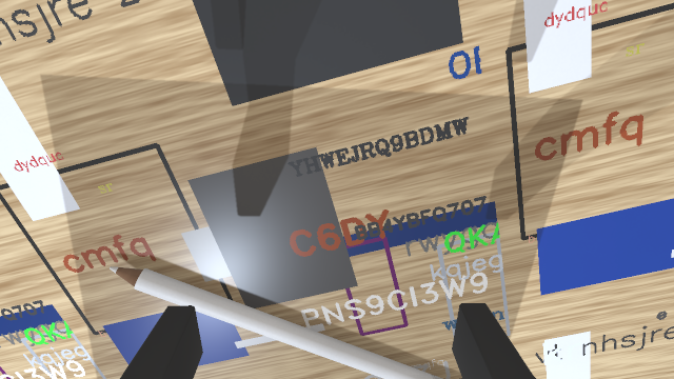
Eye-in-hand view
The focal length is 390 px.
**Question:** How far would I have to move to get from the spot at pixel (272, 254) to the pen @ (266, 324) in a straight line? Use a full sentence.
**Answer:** Measured in 3D, the distance from the spot at pixel (272, 254) to the pen @ (266, 324) is 28 mm.

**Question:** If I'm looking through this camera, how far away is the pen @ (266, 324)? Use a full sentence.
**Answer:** The camera sees the pen @ (266, 324) at a depth of 145 mm.

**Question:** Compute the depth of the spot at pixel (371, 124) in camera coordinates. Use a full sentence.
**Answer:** The camera depth at the spot at pixel (371, 124) is 121 mm.

